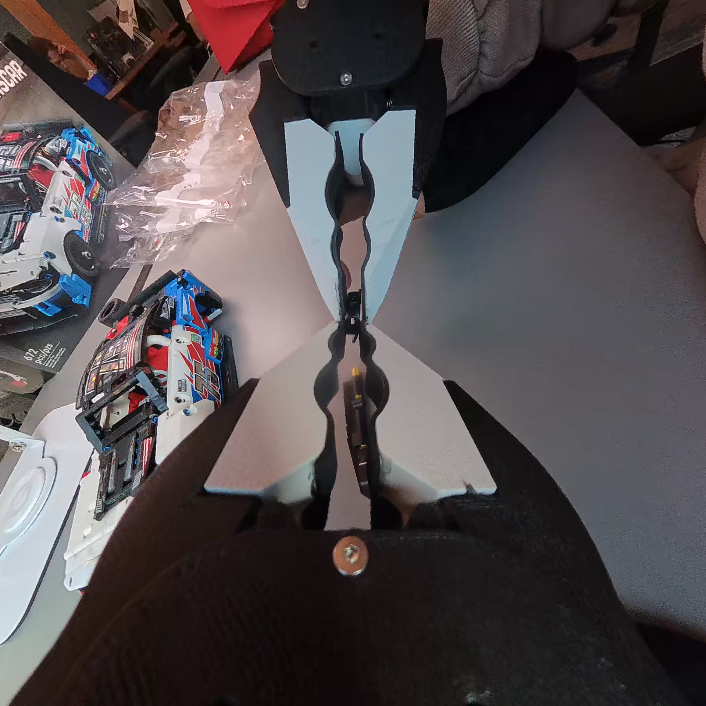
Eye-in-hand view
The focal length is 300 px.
Prompt: I'm trying to tell which is farther from the camera, point (135, 377) or point (41, 121). Use a full sentence.
Response: Of point (135, 377) and point (41, 121), the one farther from the camera is point (41, 121).

Prompt: Tell me which of point (168, 2) and point (64, 621) is more distant from the lens. Use a full sentence.
Response: In this photo, of point (168, 2) and point (64, 621), the more distant one is point (168, 2).

Prompt: What's the camera's distance to point (409, 309)? Use a full sentence.
Response: The z-distance from the camera to point (409, 309) is 0.221 m.

Prompt: Estimate the distance from the camera to point (423, 444). Use a full sentence.
Response: Point (423, 444) lies at roughly 0.075 m from the camera.

Prompt: Let me know the depth of point (131, 106). Use a full sentence.
Response: From the lens, point (131, 106) is about 2.315 m away.

